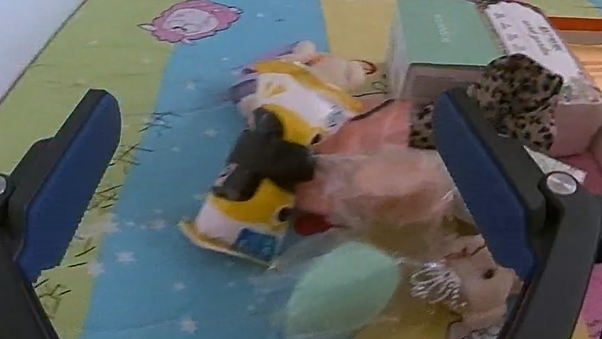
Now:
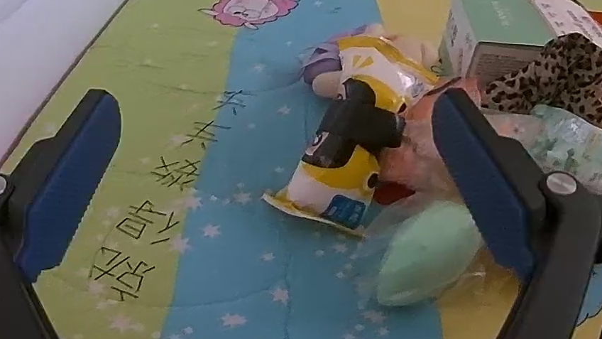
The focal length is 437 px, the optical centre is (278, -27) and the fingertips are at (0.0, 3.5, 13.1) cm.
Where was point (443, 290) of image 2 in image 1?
[350, 333]
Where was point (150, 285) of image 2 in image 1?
[65, 307]
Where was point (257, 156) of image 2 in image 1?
[177, 182]
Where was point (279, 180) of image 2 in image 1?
[195, 208]
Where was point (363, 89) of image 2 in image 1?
[271, 120]
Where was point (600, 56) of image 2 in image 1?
[548, 79]
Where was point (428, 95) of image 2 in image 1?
[352, 121]
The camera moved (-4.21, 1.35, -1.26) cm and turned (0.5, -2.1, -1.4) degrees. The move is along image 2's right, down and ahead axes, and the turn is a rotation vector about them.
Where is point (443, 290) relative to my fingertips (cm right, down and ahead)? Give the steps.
In image 1: (350, 333)
Lens distortion: too large to triangulate
Depth by eye ≈ 15.0 cm
Right of the camera ≈ 7.6 cm
Down from the camera ≈ 14.5 cm
From the fingertips = (right, down, depth) − fingertips = (7.6, 14.5, 15.0) − (0.0, 3.5, 13.1) = (7.6, 11.0, 1.9) cm
Would closing now pinch that exact spot? no
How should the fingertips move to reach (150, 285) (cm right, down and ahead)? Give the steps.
In image 1: (65, 307)
Lens distortion: too large to triangulate
Depth by eye ≈ 16.2 cm
Right of the camera ≈ -6.1 cm
Down from the camera ≈ 14.8 cm
From the fingertips = (right, down, depth) − fingertips = (-6.1, 14.8, 16.2) − (0.0, 3.5, 13.1) = (-6.1, 11.3, 3.1) cm
Would closing now pinch that exact spot? no
